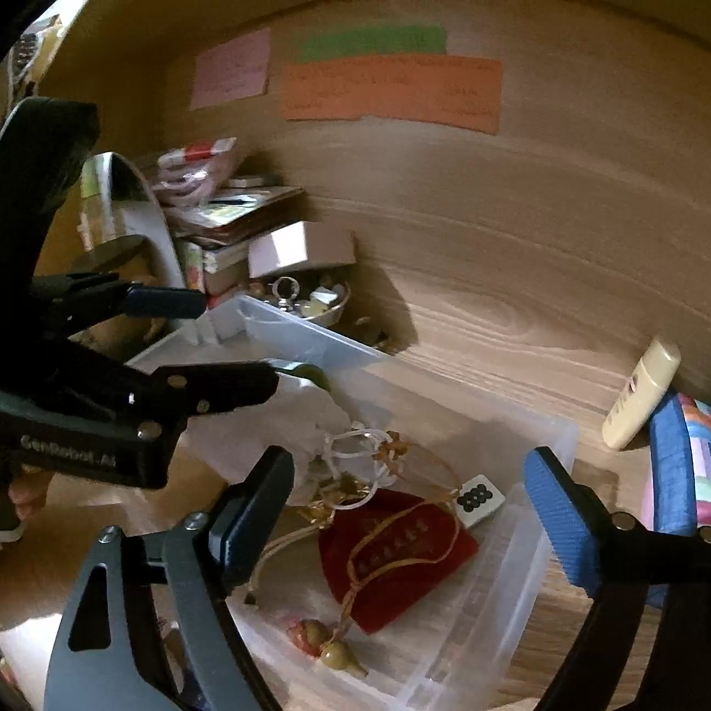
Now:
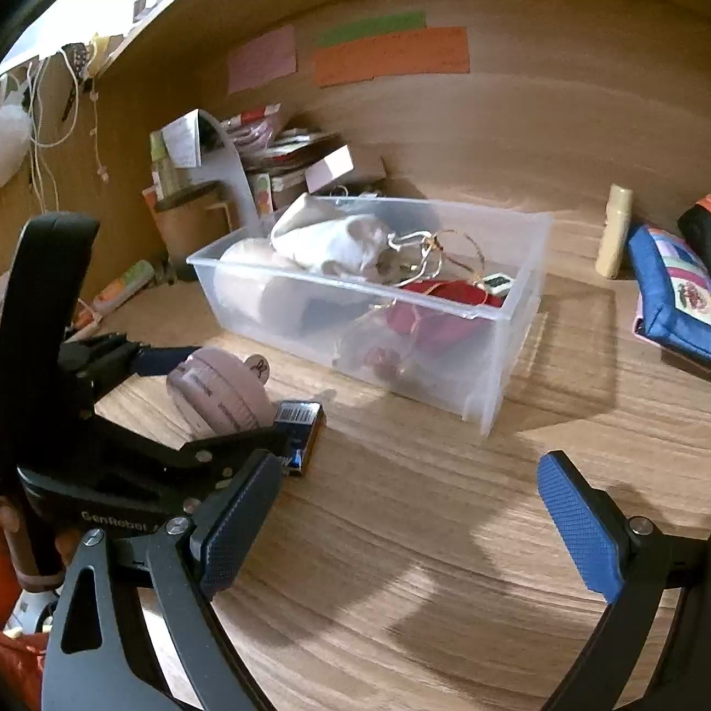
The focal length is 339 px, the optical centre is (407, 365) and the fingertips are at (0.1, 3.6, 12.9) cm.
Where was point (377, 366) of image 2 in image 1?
[296, 645]
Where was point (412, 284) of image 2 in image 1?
[355, 508]
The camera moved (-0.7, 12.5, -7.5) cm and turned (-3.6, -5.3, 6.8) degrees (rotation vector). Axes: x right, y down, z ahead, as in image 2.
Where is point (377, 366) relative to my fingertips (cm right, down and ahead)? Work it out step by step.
In image 1: (296, 645)
Lens distortion: too large to triangulate
Depth ≈ 19.4 cm
Right of the camera = (x − centre x) × depth / focal length = (377 − 407) × 19.4 / 339 = -1.7 cm
Down from the camera = (y − centre y) × depth / focal length = (366 − 365) × 19.4 / 339 = 0.1 cm
Offset = (right, down, depth) − fingertips = (-1.7, 0.1, 19.4) − (0.1, 3.6, 12.9) = (-1.8, -3.5, 6.5) cm
Between the fingers? no
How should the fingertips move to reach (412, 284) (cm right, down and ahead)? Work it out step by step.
In image 1: (355, 508)
Lens distortion: small
With the camera's turn undone = (355, 508) rotated by (3.6, 5.3, -6.8) degrees = (403, 486)
Parallax in y = 486 − 284 = 202 px
Pixels from centre = 486 − 365 = 121 px
Depth = (focal length × move down − pixels from centre × move ahead) / parallax = (339 × 12.5 − 121 × (-7.5)) / 202 = (4237.5 − (-907.5)) / 202 = 5145 / 202 = 25.5 cm
Right of the camera = (x − centre x) × depth / focal length = (412 − 407) × 25.5 / 339 = 0.4 cm
Down from the camera = (y − centre y) × depth / focal length = (284 − 365) × 25.5 / 339 = -6.1 cm
Offset = (right, down, depth) − fingertips = (0.4, -6.1, 25.5) − (0.1, 3.6, 12.9) = (0.3, -9.7, 12.6) cm
Between the fingers? no
